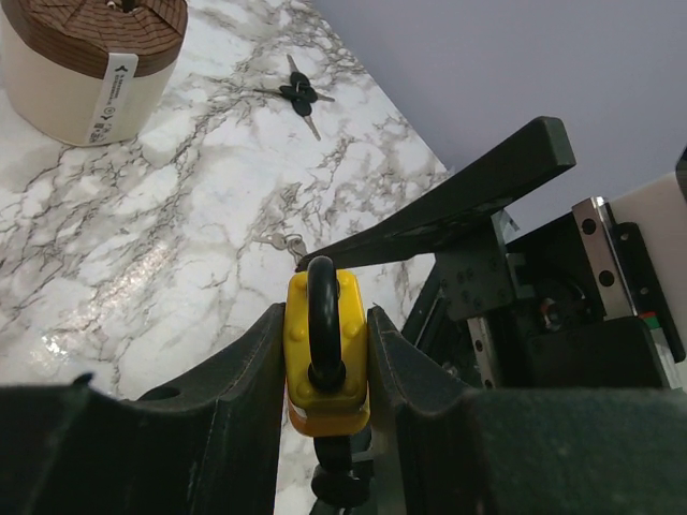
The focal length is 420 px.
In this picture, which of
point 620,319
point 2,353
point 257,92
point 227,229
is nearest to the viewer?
point 620,319

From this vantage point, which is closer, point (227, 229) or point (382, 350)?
point (382, 350)

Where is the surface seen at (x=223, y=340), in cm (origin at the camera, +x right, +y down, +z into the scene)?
(-10.6, 6.7, 36.2)

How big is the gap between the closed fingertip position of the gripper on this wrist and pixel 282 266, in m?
0.288

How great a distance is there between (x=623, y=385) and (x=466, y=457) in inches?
5.50

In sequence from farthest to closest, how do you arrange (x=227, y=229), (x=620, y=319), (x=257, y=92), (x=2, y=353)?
(x=257, y=92), (x=227, y=229), (x=2, y=353), (x=620, y=319)

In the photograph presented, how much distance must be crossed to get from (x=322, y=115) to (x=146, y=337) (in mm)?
372

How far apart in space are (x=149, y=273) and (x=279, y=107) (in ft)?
0.906

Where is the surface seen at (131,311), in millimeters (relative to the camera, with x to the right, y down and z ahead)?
(-167, 38, 324)

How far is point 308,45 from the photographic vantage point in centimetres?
60.5

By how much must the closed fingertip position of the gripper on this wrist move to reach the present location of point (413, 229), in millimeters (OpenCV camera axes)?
(35, -33, 29)

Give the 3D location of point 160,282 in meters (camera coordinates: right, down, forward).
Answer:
(-0.154, 0.017, 0.347)

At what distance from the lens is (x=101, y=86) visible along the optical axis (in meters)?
0.292

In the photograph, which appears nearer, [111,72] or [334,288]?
[334,288]

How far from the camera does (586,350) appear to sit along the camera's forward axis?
15.2 centimetres

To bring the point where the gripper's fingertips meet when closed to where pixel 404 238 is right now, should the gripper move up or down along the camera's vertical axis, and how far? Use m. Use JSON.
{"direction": "up", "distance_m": 0.029}

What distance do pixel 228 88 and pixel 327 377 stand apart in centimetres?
44.9

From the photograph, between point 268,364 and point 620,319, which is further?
point 620,319

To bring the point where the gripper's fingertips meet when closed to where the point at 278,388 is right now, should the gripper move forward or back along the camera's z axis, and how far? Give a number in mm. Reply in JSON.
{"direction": "back", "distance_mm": 41}

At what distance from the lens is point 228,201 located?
16.50 inches

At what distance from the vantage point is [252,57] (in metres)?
0.521

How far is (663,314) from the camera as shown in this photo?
0.139m

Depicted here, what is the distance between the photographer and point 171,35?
309 millimetres

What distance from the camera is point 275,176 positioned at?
471 millimetres

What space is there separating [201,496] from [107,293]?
30.5 centimetres

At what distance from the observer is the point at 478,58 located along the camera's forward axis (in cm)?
63.4

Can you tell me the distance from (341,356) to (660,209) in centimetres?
11.8
